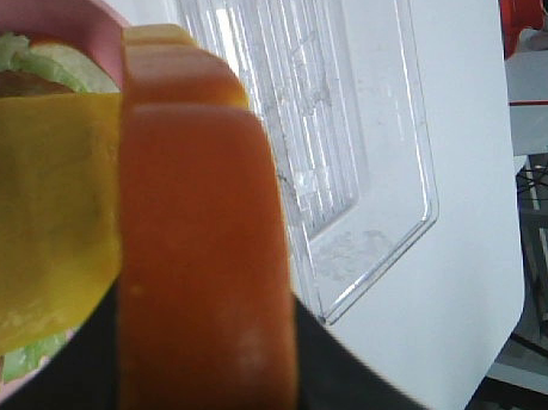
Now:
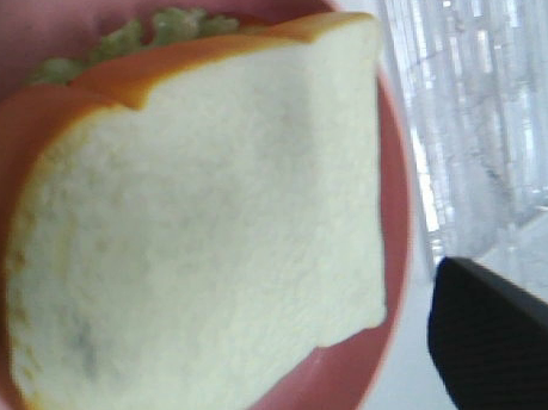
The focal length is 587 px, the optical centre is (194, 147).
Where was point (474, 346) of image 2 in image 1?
on the gripper
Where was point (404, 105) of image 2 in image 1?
hidden
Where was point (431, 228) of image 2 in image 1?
hidden
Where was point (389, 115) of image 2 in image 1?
hidden
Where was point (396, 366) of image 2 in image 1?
hidden
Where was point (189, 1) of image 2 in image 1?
out of view
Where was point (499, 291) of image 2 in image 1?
on the gripper
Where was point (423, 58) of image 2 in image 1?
hidden
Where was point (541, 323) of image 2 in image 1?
on the gripper
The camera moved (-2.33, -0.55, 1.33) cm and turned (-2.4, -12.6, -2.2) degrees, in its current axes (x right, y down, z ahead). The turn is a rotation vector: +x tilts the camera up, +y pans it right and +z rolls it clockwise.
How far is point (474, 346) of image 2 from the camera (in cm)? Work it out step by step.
Same point in image 1: it moves with the camera, so can't triangulate
Depth ~ 10.5 cm
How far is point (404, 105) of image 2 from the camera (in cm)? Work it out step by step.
Same point in image 1: hidden, so can't triangulate
Depth ~ 27.5 cm
